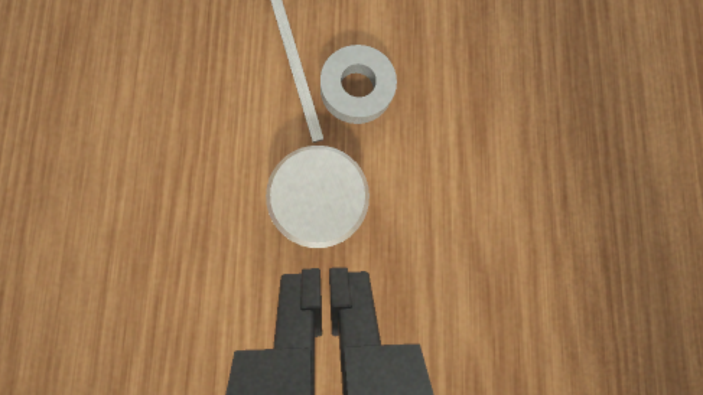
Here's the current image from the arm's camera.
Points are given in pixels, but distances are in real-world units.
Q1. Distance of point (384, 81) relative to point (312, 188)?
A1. approximately 12.0 centimetres

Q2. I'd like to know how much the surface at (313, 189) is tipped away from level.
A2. approximately 0 deg

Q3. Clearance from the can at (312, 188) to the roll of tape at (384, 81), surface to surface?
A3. approximately 3.5 centimetres

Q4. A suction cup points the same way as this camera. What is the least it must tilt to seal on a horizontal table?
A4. approximately 9 deg

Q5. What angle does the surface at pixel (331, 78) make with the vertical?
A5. approximately 90 deg

